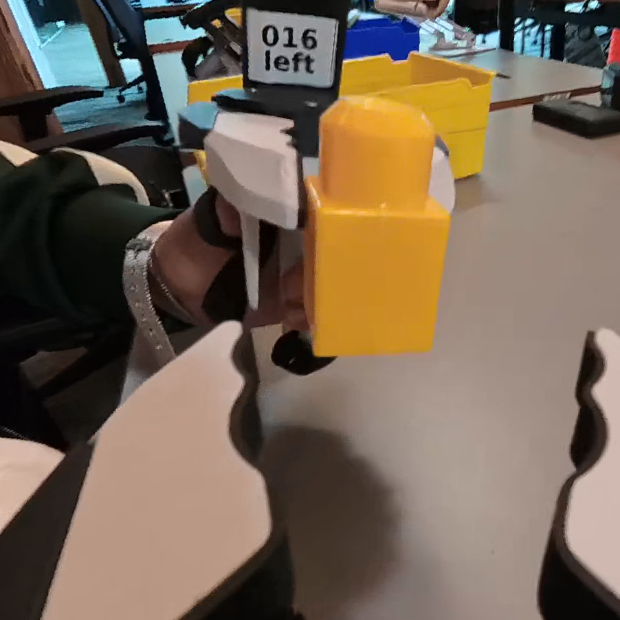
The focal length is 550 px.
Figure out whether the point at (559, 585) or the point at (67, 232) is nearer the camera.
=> the point at (559, 585)
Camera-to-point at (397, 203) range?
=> 132 millimetres
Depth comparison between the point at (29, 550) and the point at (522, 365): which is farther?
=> the point at (522, 365)
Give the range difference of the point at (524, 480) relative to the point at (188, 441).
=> 151 millimetres
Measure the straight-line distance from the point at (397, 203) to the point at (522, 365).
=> 223 millimetres
